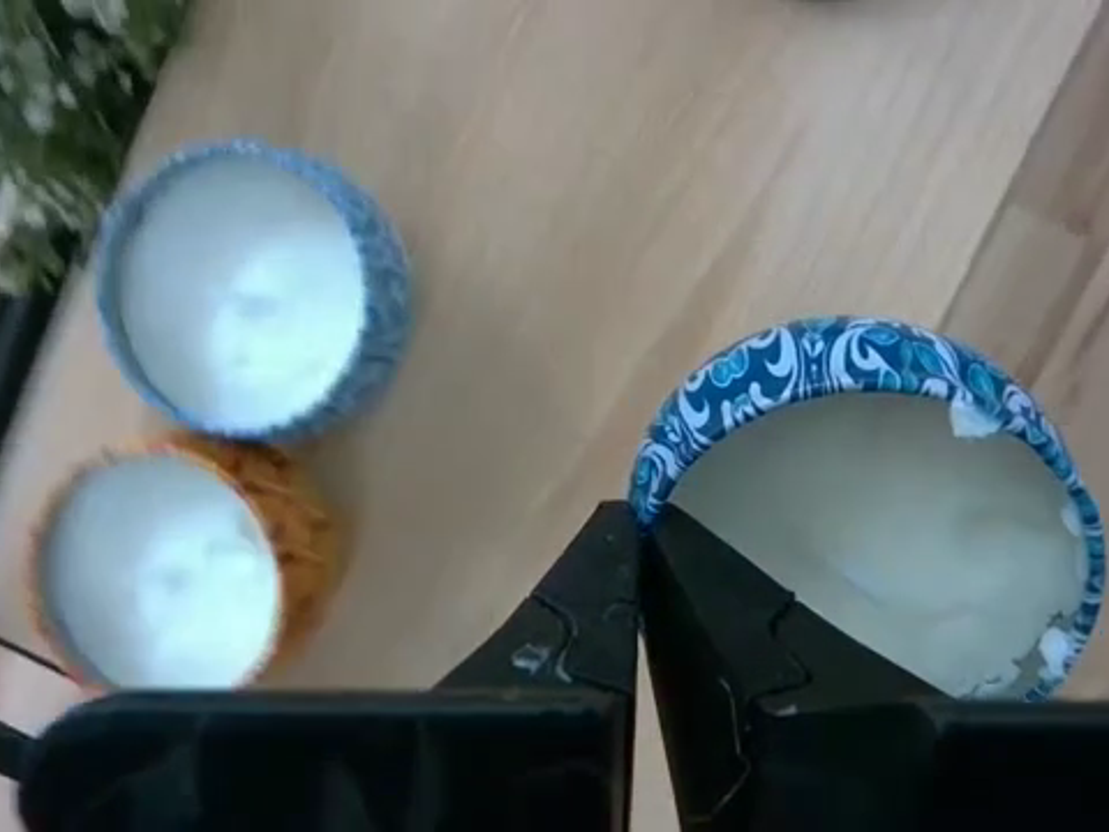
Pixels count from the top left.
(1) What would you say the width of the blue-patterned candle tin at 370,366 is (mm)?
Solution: Approximately 61mm.
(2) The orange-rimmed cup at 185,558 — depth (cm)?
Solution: I'd estimate 15.4cm.
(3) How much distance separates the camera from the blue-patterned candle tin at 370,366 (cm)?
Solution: I'd estimate 15.6cm.
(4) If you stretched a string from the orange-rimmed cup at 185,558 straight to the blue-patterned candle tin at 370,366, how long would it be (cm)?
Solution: The distance is about 5.5cm.
